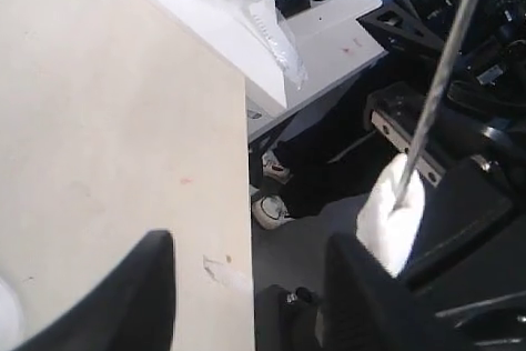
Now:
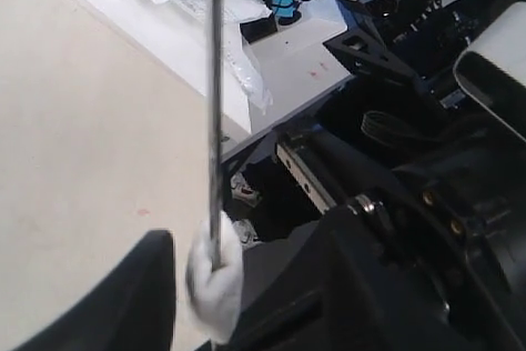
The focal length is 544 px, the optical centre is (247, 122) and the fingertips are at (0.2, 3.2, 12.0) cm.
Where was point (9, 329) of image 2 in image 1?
[66, 286]
